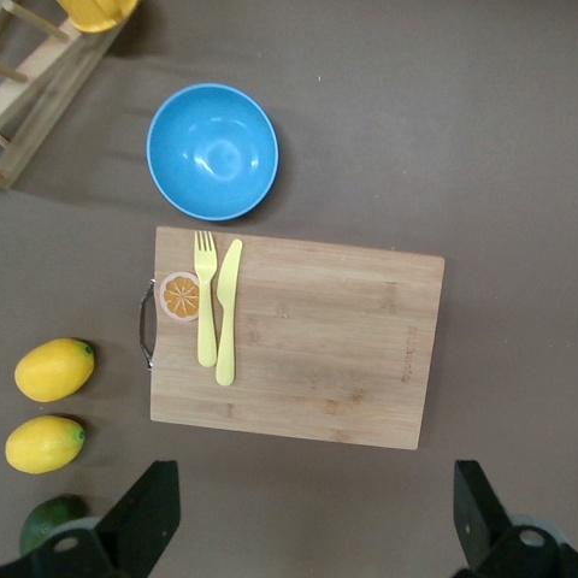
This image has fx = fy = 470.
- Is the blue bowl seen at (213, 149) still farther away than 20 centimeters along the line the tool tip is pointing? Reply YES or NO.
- YES.
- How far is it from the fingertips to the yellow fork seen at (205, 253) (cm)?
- The yellow fork seen at (205, 253) is 40.8 centimeters away.
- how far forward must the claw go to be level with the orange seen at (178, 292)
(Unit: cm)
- 37.7 centimeters or so.
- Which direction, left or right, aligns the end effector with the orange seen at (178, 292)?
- The orange seen at (178, 292)? left.
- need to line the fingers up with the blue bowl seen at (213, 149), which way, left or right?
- That's left.
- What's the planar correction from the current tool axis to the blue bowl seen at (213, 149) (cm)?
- To center the blue bowl seen at (213, 149) on the tool axis, the gripper moves 13.7 centimeters to the left and 19.0 centimeters up.
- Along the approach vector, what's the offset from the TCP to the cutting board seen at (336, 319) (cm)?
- Roughly 38.2 centimeters.
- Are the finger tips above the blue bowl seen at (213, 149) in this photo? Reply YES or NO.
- NO.
